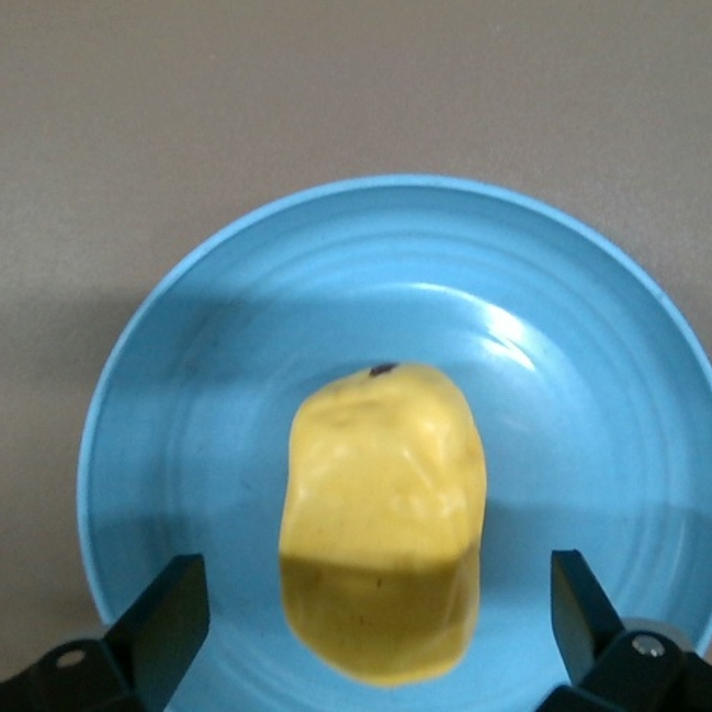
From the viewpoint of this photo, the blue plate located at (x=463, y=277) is 181 millimetres away.
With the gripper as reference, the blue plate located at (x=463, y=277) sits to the right.
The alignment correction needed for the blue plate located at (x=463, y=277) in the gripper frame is 25 millimetres right and 80 millimetres up.
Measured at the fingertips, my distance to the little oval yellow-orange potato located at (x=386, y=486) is 32 millimetres.
